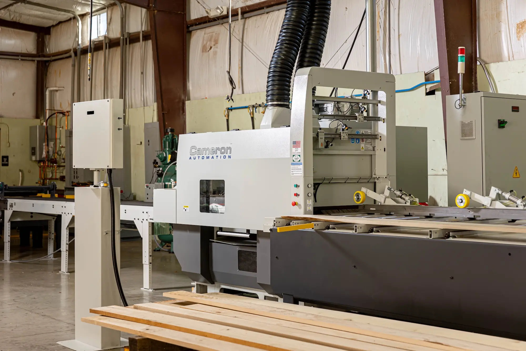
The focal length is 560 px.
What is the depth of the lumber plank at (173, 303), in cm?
306.2
